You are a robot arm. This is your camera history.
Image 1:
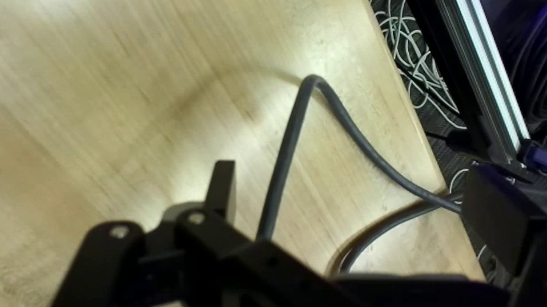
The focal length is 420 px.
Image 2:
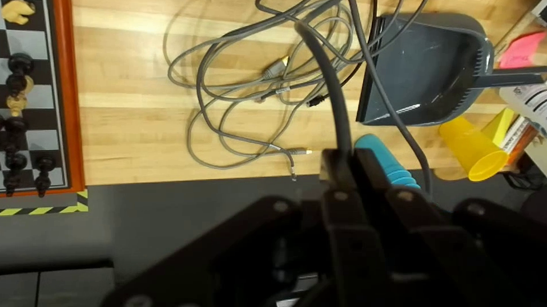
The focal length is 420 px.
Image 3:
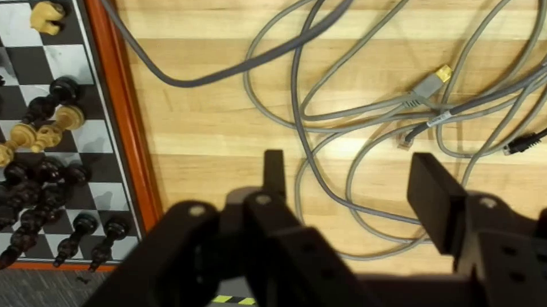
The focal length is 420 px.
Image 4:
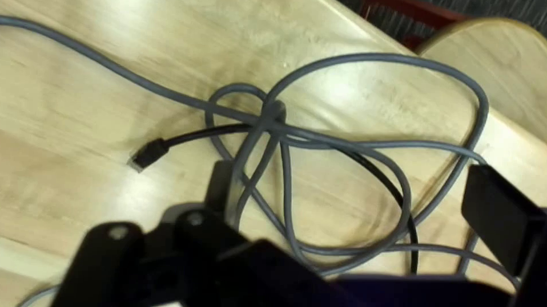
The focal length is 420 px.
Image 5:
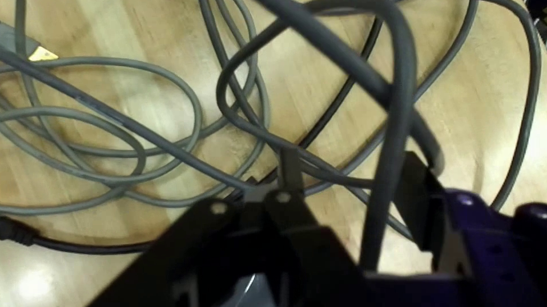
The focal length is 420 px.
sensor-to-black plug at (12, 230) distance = 26 centimeters
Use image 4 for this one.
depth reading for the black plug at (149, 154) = 29 centimeters
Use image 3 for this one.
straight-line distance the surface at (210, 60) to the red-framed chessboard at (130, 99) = 9 centimeters
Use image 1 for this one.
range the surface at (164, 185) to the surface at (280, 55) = 9 centimeters
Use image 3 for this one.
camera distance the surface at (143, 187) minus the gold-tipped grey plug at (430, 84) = 8 centimeters
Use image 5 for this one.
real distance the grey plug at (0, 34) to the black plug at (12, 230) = 12 centimeters
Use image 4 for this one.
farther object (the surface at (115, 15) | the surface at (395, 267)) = the surface at (395, 267)
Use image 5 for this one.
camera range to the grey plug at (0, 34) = 26 centimeters
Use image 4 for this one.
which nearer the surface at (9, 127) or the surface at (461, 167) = the surface at (9, 127)
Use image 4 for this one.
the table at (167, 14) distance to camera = 26 centimeters
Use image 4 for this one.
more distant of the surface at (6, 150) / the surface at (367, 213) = the surface at (367, 213)
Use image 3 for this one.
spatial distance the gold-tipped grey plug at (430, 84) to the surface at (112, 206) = 36 centimeters
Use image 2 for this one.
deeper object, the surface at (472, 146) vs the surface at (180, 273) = the surface at (472, 146)
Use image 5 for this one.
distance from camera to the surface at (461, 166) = 29 centimeters
